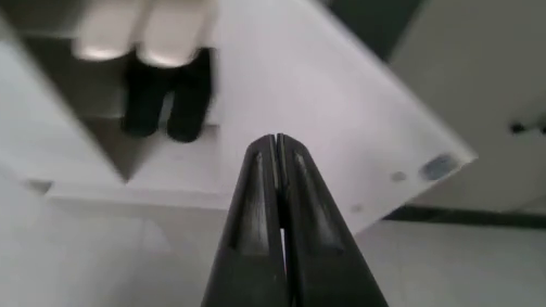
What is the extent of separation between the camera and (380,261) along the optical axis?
0.946 metres

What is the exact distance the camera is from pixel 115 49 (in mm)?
484

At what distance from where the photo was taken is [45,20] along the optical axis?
50.3 cm

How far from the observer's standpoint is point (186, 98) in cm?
68.1

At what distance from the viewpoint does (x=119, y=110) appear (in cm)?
67.7

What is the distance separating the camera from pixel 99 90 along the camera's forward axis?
67.2 centimetres

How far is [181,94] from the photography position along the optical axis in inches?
26.75

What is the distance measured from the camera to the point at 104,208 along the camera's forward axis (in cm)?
89.0

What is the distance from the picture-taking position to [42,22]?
1.638ft

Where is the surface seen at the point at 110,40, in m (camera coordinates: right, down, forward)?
(-0.230, -0.159, 0.494)
